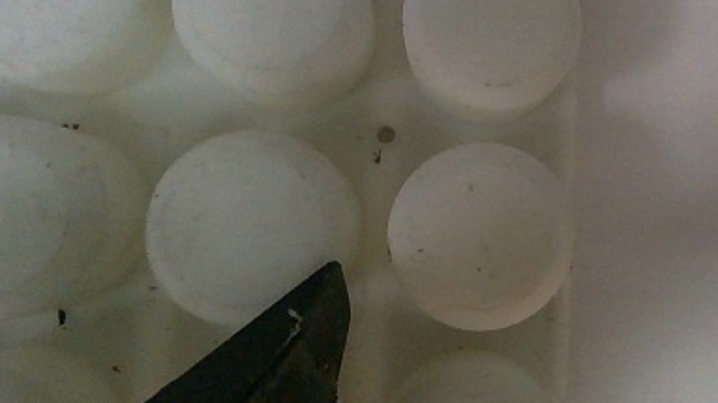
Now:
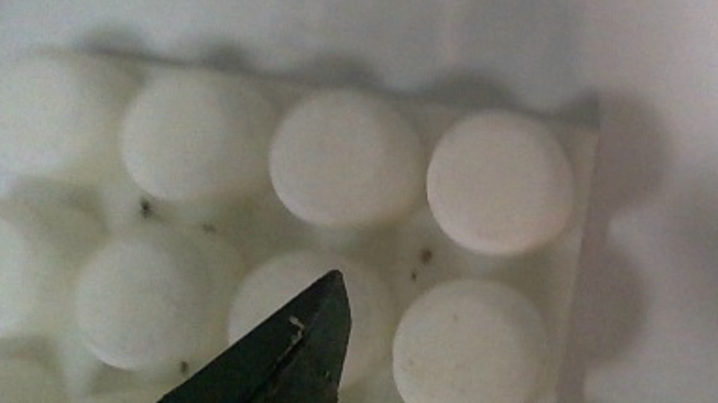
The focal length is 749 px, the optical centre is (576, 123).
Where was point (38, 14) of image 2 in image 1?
out of view
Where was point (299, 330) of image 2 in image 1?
on the gripper
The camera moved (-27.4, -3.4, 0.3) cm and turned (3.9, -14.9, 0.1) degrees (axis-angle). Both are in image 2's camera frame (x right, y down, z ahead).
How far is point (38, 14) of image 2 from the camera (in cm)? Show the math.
In image 1: out of view, so can't triangulate
Depth ~ 18.9 cm
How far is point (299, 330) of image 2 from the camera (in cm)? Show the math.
In image 1: it moves with the camera, so can't triangulate
Depth ~ 8.5 cm
